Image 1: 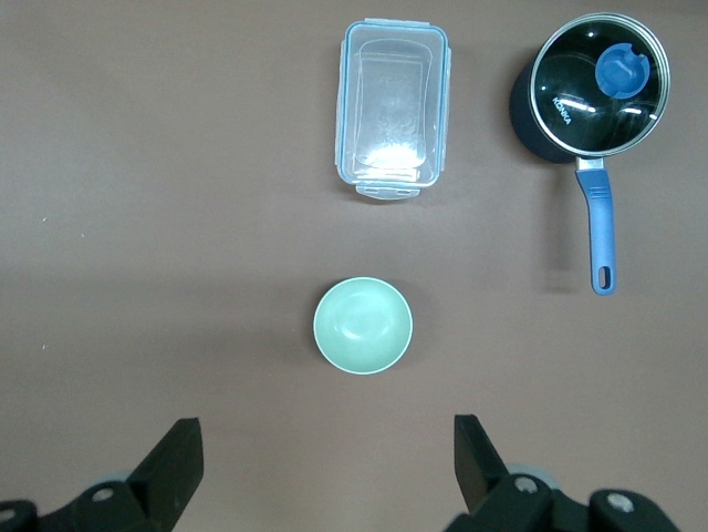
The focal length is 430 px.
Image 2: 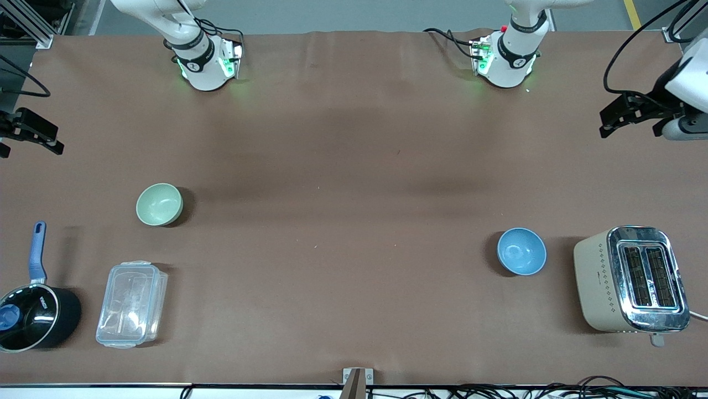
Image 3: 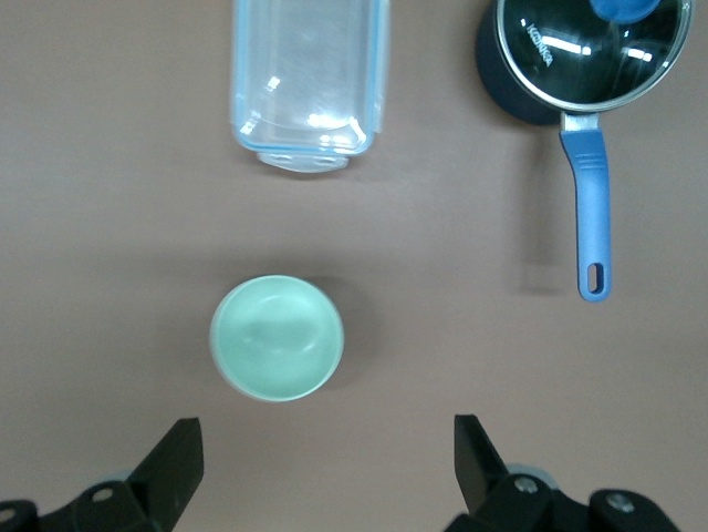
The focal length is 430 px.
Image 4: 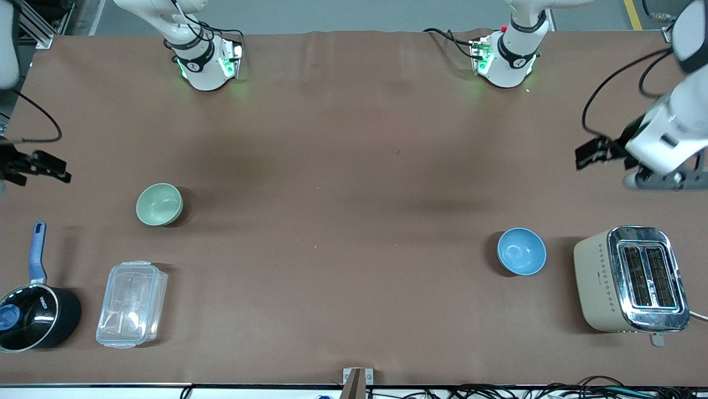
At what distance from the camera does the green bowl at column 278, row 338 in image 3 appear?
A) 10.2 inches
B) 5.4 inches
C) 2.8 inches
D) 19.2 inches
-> D
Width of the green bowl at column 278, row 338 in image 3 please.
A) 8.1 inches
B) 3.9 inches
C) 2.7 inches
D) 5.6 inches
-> D
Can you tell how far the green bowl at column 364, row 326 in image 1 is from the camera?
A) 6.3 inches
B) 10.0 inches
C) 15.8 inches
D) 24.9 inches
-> D
